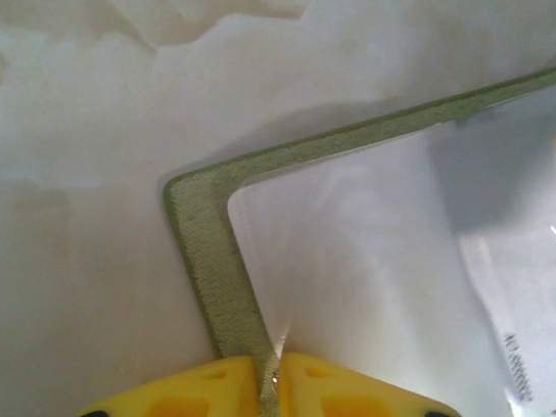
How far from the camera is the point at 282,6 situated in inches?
3.63

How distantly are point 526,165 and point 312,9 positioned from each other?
0.266 ft

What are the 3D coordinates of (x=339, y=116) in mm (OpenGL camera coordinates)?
(15, 22, -99)

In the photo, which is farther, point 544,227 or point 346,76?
point 544,227

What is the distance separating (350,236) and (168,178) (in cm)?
4.6

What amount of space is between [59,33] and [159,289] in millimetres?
54

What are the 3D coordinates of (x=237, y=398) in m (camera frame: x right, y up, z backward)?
(-0.007, -0.033, -0.068)

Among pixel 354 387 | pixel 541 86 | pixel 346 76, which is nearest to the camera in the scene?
pixel 354 387

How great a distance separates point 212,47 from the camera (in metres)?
0.086

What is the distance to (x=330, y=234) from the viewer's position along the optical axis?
0.324 ft

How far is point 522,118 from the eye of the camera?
12.3 cm

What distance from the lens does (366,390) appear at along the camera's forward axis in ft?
0.231

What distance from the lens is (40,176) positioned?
0.243ft

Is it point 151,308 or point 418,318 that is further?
point 418,318

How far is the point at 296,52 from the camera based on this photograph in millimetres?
94

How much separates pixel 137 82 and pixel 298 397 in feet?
0.221

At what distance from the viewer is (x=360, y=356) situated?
0.101 m

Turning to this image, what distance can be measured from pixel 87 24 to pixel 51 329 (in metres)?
0.060

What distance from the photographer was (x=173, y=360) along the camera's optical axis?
8.6 centimetres

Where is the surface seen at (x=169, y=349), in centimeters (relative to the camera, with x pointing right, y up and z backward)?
(-2.4, -3.0, -8.5)

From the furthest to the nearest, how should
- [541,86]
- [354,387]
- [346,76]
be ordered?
[541,86]
[346,76]
[354,387]

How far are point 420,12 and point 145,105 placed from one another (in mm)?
75

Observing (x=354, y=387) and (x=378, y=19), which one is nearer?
(x=354, y=387)
